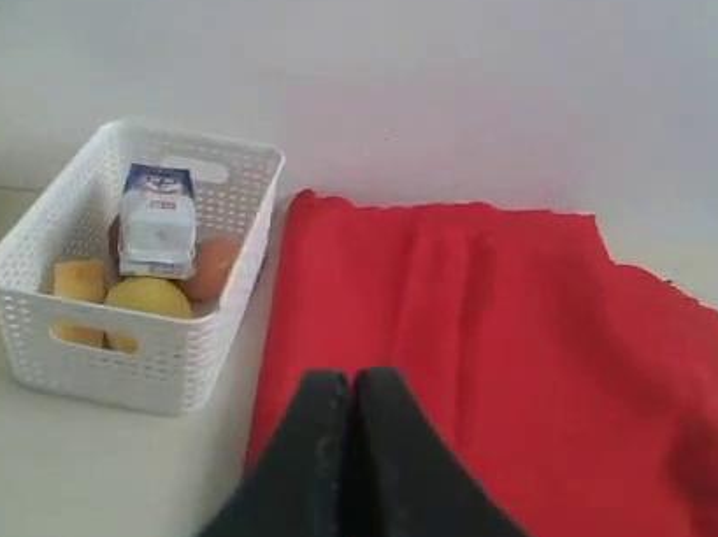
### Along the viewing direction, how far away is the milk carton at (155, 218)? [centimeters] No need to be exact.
Estimated at 57 cm.

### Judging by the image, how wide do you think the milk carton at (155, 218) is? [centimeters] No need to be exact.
Roughly 5 cm.

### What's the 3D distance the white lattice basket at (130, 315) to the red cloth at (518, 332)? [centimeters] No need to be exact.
Looks like 28 cm.

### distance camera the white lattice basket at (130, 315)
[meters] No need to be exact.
0.50 m.

